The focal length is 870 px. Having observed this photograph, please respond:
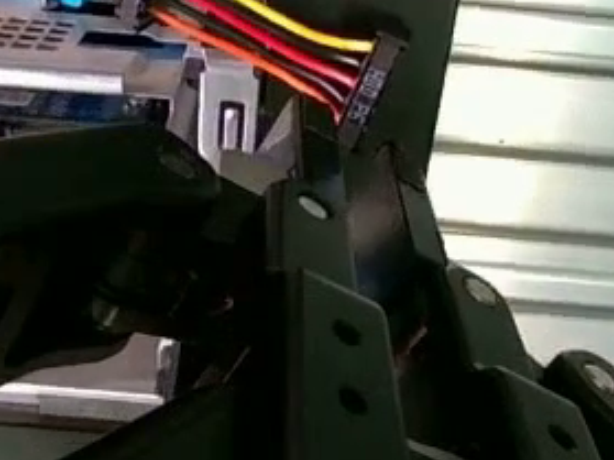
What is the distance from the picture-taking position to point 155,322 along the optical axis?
0.111 metres

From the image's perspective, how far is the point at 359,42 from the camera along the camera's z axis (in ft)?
0.527

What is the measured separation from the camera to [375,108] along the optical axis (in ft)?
0.539

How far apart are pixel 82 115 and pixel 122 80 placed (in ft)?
0.041

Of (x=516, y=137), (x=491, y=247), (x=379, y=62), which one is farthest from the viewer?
(x=491, y=247)

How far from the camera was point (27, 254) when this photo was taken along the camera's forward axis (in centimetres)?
9.1

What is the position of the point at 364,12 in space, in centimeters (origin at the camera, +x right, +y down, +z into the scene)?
(1.1, -4.2, 16.8)

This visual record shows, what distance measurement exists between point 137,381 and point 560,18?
22.5 cm

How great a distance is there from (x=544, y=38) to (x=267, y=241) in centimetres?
27.1

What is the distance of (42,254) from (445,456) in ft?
0.164

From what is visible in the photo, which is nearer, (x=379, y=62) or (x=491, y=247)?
(x=379, y=62)

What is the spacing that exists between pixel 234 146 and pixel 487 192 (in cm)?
22.3

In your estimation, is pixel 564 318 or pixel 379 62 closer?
pixel 379 62

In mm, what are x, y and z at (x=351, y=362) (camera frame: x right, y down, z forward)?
(4, 14, 90)

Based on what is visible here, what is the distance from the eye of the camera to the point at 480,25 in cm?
34.9

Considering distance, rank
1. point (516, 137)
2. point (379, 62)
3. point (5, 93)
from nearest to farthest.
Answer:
1. point (379, 62)
2. point (5, 93)
3. point (516, 137)

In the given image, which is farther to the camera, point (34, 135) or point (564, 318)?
point (564, 318)

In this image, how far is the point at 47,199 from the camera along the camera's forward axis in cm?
9.4

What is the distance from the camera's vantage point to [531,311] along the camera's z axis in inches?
16.62

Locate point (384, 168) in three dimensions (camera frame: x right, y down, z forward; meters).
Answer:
(0.013, -0.011, 0.155)

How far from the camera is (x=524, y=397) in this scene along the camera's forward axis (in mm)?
101

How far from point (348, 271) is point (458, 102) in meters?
0.268

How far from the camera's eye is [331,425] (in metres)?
0.079
